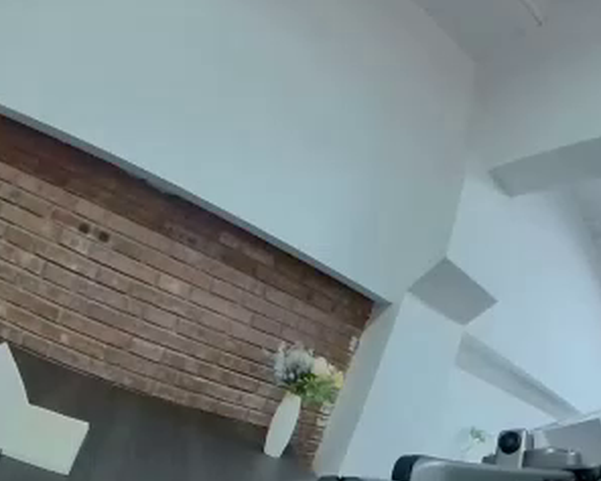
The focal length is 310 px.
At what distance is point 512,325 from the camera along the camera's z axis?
4.936 ft

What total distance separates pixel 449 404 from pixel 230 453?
50.63 inches

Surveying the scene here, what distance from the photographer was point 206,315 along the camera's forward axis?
1046 mm

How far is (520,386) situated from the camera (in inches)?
66.14

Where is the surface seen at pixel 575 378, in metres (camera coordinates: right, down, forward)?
(2.387, 1.033, 1.841)

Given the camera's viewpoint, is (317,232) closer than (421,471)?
No

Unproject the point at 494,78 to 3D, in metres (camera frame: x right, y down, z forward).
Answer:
(1.031, -0.981, 1.536)

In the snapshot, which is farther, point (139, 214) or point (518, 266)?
point (518, 266)

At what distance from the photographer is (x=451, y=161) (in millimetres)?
1418

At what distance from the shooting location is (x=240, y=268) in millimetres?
1121

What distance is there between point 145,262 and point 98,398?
0.46m

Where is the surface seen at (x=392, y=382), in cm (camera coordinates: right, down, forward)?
(36.2, 54.5, 106.6)

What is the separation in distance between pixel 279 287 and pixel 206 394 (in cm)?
48.5

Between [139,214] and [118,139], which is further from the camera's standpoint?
[139,214]

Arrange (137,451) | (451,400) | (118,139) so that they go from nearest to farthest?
(137,451), (118,139), (451,400)

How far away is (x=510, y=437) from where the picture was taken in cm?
16.6

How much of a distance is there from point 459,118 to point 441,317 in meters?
1.05

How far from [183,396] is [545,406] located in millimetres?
2774

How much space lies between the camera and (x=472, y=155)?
1228 mm

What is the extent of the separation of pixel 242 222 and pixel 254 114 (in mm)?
381

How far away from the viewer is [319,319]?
1206 millimetres

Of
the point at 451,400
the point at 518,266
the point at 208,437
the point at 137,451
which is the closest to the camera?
the point at 137,451

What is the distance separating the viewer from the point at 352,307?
1271 mm
